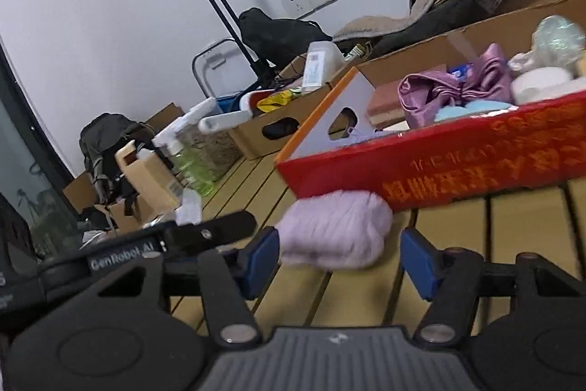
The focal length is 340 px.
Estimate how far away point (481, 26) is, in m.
0.384
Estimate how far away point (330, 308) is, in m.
0.217
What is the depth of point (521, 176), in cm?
20.6
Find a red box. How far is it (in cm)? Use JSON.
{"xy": [499, 171], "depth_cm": 21.0}
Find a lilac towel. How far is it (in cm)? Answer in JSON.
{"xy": [335, 235], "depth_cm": 22.9}
